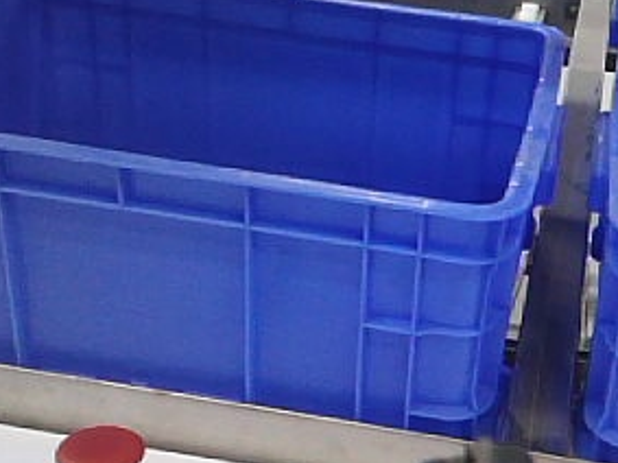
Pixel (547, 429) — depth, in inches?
23.4 inches.

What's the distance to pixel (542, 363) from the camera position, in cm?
64.7 centimeters.

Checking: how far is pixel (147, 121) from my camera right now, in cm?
89.6 centimeters.

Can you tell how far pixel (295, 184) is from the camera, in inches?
21.8 inches.

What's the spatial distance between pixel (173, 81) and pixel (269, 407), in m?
0.341 meters.

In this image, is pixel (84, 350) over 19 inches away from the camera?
Yes.

